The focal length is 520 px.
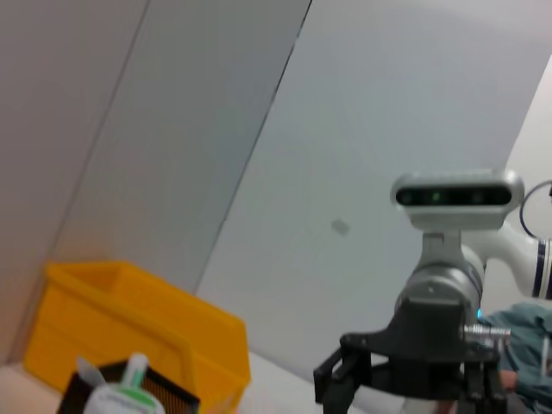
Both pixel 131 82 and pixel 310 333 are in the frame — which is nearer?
pixel 131 82

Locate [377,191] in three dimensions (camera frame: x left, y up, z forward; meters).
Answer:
(-0.179, 0.031, 0.879)

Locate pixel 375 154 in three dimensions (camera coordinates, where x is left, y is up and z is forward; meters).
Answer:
(-0.177, 0.092, 0.884)

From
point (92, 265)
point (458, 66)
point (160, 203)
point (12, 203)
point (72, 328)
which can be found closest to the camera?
point (12, 203)

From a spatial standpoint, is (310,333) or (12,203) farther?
(310,333)

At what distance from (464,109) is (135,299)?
0.585 meters

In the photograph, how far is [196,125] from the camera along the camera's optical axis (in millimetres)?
724

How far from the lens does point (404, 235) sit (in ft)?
2.828

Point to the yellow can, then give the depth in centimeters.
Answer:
(129, 319), 51.4 centimeters

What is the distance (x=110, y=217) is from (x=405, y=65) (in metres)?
0.545

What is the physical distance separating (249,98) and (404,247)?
1.146 feet

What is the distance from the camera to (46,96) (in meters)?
0.472

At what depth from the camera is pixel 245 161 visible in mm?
925

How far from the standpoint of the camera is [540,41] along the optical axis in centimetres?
82.7

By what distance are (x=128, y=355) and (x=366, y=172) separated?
0.520 meters

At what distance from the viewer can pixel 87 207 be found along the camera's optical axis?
57.9 centimetres

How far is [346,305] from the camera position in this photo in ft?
2.892

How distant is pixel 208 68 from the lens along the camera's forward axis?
697 mm
